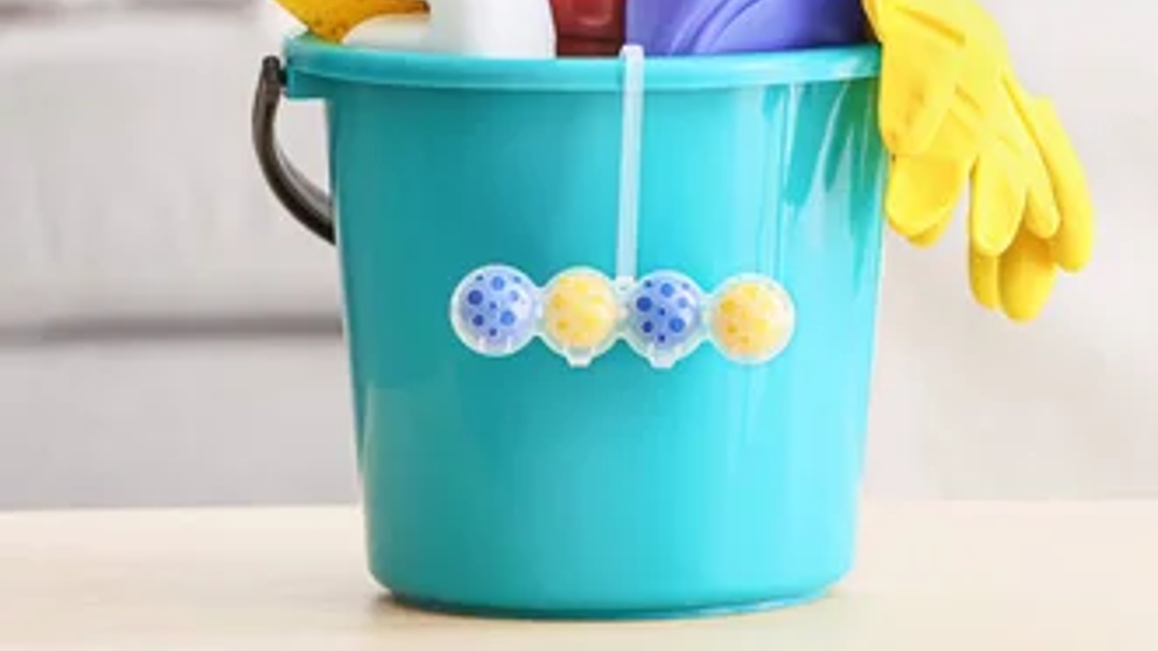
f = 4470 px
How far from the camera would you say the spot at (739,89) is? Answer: 1.87 meters
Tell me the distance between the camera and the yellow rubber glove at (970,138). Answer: 1.90 meters
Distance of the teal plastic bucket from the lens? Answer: 1.89 meters
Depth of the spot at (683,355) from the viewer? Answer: 1.88 meters
